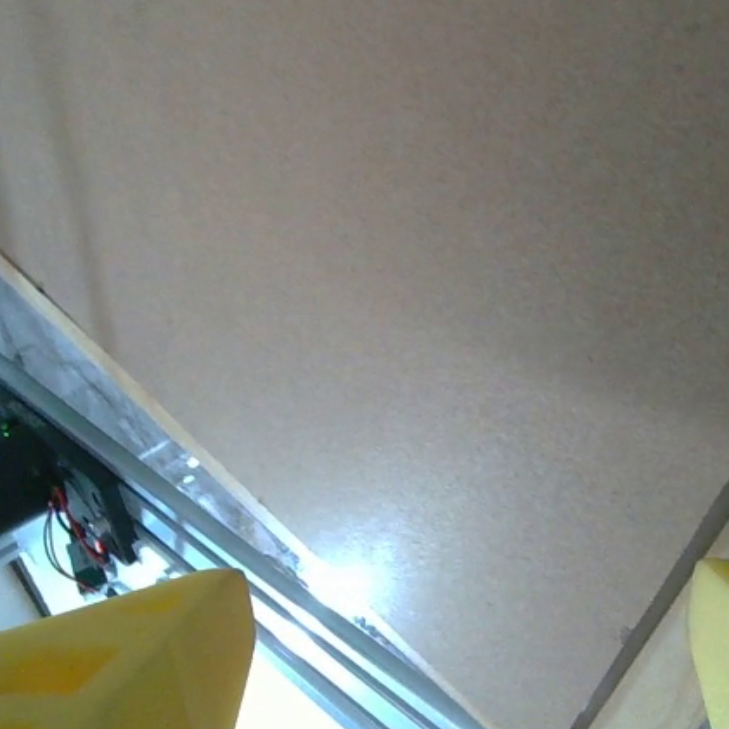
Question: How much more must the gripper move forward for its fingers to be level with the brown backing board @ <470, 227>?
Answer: 4.4 centimetres.

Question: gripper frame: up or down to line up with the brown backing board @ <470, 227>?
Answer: Up.

